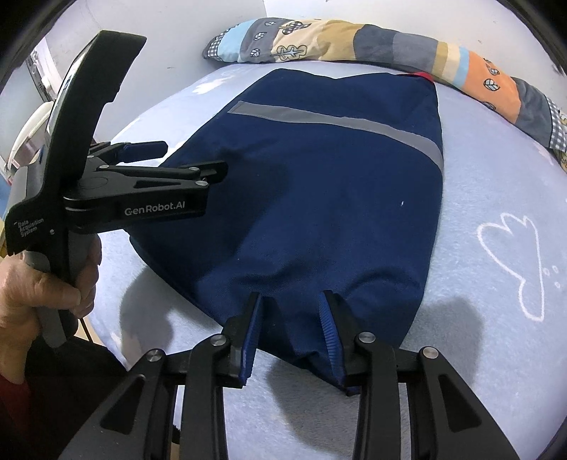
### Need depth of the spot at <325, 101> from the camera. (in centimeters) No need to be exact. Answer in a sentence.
The depth at the spot at <325, 101> is 21cm.

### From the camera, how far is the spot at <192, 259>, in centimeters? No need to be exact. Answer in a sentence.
The spot at <192, 259> sits 15cm from the camera.

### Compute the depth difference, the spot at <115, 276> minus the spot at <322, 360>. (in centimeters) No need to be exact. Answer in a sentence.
The offset in depth of the spot at <115, 276> relative to the spot at <322, 360> is 9cm.

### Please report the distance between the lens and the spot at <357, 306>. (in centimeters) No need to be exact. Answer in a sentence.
The distance from the camera to the spot at <357, 306> is 13cm.

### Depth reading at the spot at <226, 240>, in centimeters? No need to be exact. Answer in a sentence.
The z-distance from the camera to the spot at <226, 240> is 15cm.

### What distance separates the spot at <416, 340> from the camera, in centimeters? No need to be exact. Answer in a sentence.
The z-distance from the camera to the spot at <416, 340> is 14cm.

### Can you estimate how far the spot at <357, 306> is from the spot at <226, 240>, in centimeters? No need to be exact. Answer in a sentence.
As the crow flies, the spot at <226, 240> to the spot at <357, 306> is 10cm.

